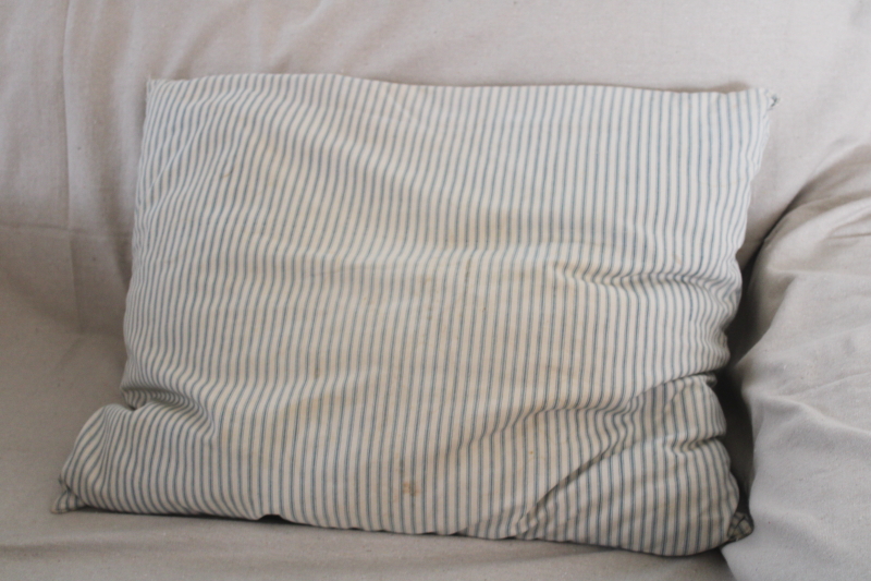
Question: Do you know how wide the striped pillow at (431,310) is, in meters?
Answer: roughly 0.540m

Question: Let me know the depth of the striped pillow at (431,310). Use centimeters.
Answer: That's 91.8cm.

